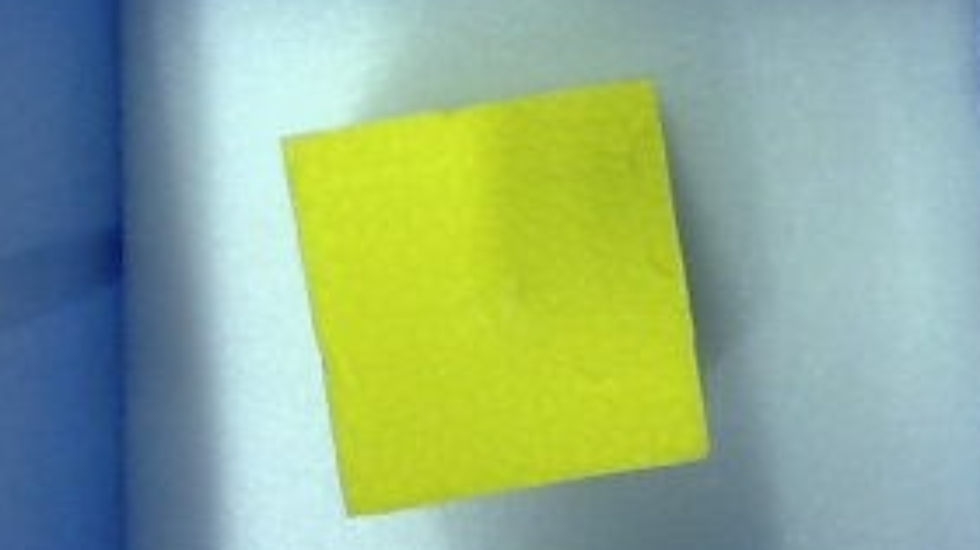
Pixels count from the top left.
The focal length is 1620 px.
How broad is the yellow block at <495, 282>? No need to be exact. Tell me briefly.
I'd estimate 2 in.

